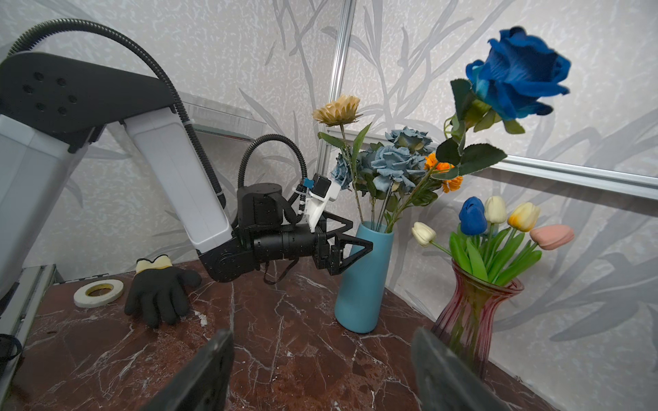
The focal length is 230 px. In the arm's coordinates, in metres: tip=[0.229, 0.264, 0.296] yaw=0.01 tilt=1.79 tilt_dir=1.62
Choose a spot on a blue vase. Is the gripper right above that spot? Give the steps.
Blue vase: at (364, 277)
Where the gripper would land: below the picture
Error right in the picture ≈ 0.109 m
Error up in the picture ≈ 0.348 m
Picture right, in the arm's axes = (cos(yaw), sin(yaw)) = (cos(0.01), sin(0.01)) = (1.000, 0.010)
Picture up, in the arm's axes = (-sin(yaw), cos(yaw)) = (-0.010, 1.000)
Move = error right · picture right + error up · picture up = 0.109 · (1.000, 0.010) + 0.348 · (-0.010, 1.000) = (0.106, 0.349) m
Goal = tip + move = (0.229, 0.264) + (0.106, 0.349) = (0.335, 0.613) m
Distance to move = √(0.106² + 0.349²) = 0.365 m
Lined up (within 0.02 m)? 0.365 ≥ 0.02, so no
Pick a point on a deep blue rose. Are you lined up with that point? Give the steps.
Deep blue rose: at (341, 174)
Where the gripper would land: below the picture
Error right in the picture ≈ 0.027 m
Error up in the picture ≈ 0.337 m
Picture right, in the arm's axes = (cos(yaw), sin(yaw)) = (cos(0.01), sin(0.01)) = (1.000, 0.010)
Picture up, in the arm's axes = (-sin(yaw), cos(yaw)) = (-0.010, 1.000)
Move = error right · picture right + error up · picture up = 0.027 · (1.000, 0.010) + 0.337 · (-0.010, 1.000) = (0.024, 0.337) m
Goal = tip + move = (0.229, 0.264) + (0.024, 0.337) = (0.253, 0.601) m
Distance to move = √(0.024² + 0.337²) = 0.338 m
Lined up (within 0.02 m)? 0.338 ≥ 0.02, so no
